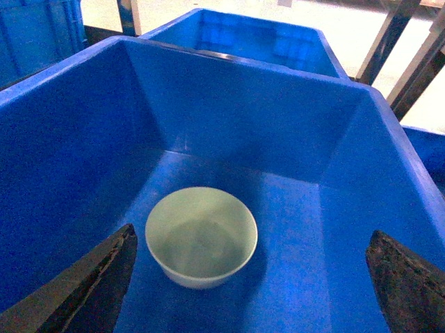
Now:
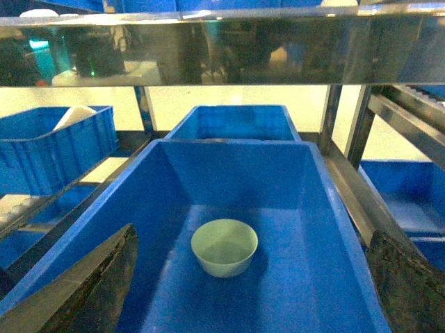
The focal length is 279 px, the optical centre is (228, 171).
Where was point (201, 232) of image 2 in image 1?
[169, 201]
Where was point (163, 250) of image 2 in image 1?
[106, 220]
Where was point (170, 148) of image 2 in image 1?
[141, 54]
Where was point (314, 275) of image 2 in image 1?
[342, 313]
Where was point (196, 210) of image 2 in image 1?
[170, 160]
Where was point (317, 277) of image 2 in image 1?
[351, 323]
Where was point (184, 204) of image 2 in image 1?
[153, 146]
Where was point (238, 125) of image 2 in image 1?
[251, 49]
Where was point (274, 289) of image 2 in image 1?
[272, 322]
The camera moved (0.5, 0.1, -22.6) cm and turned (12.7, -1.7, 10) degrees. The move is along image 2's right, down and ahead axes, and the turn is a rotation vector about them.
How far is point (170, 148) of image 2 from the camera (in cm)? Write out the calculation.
In image 1: (141, 54)
Lens distortion: small
Without the rotation = (141, 54) rotated by (-12.7, 1.7, -10) degrees = (142, 137)
Parallax in x = 142 - 170 = -28 px
Pixels from centre = 142 - 228 = -86 px
Depth = (focal length * move right - pixels from centre * move ahead) / parallax = (279 * 0.5 - (-86) * (-22.6)) / (-28) = (139.5 - 1943.6) / (-28) = -1804.1 / (-28) = 64.4 cm
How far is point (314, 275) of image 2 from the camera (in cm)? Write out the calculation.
In image 1: (342, 313)
Lens distortion: small
Without the rotation = (342, 313) rotated by (-12.7, 1.7, -10) degrees = (402, 377)
Parallax in y = 377 - 275 = 102 px
Pixels from centre = 377 - 171 = 206 px
Depth = (focal length * move down - pixels from centre * move ahead) / parallax = (279 * 0.1 - 206 * (-22.6)) / 102 = (27.9 - (-4655.6)) / 102 = 4683.5 / 102 = 45.9 cm
